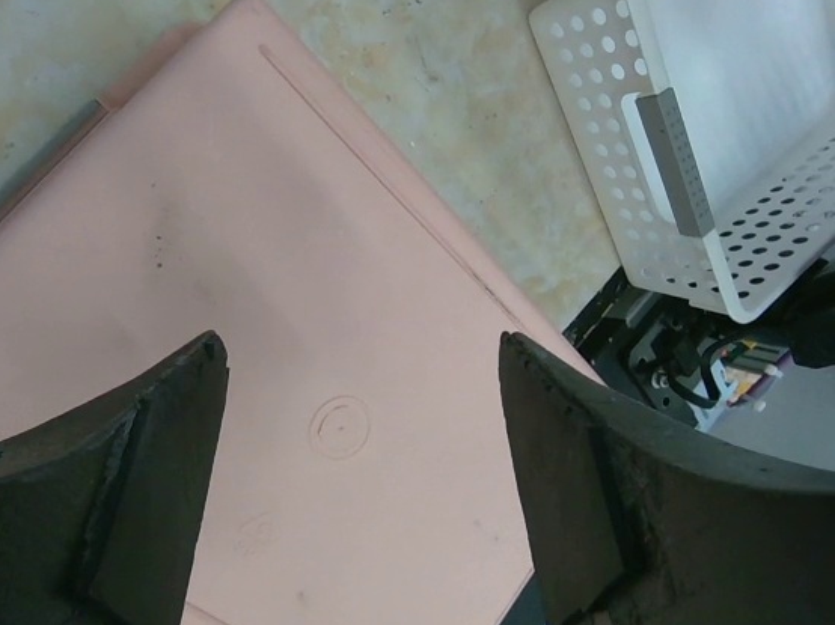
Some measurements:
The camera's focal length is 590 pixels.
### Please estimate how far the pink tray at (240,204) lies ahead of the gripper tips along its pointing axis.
about 6.5 centimetres

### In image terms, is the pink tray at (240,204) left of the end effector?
yes

